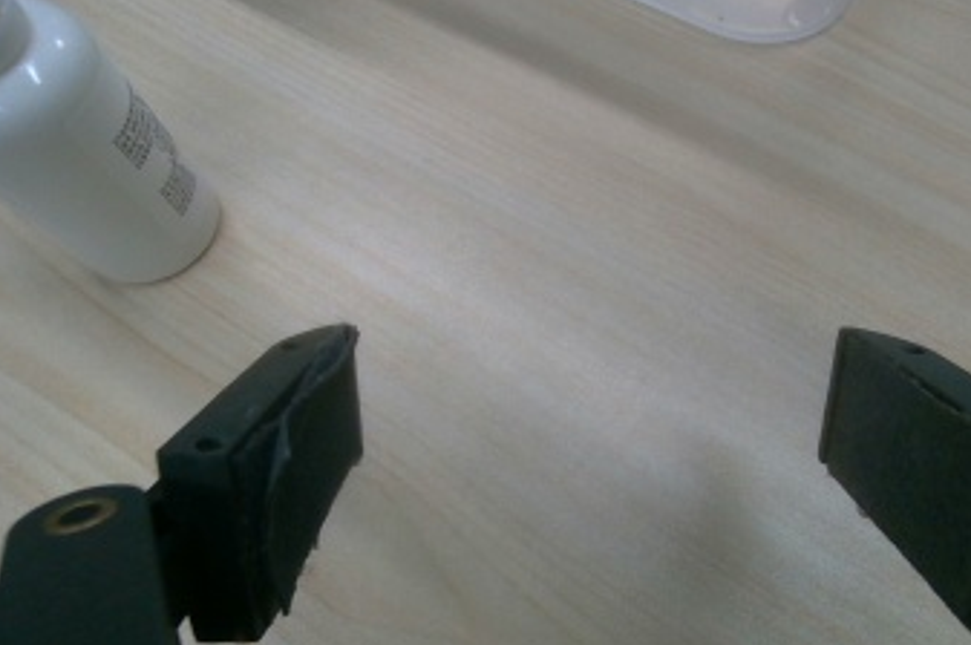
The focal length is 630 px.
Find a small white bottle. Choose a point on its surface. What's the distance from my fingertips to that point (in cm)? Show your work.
Where the fingertips would meet: pixel (581, 353), depth ≈ 11.2 cm
Small white bottle: pixel (38, 122), depth ≈ 9.6 cm
Forward = object depth − fingertip depth = 9.6 − 11.2 = -1.6 cm
Right of the fingertips ≈ -8.5 cm
Down from the fingertips ≈ -3.7 cm
Straight-line distance = √(forward² + right² + down²) = √((-1.6)² + (-8.5)² + (-3.7)²) = 9.4 cm
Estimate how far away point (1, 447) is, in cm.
12.6
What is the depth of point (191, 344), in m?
0.135
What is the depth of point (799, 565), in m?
0.119
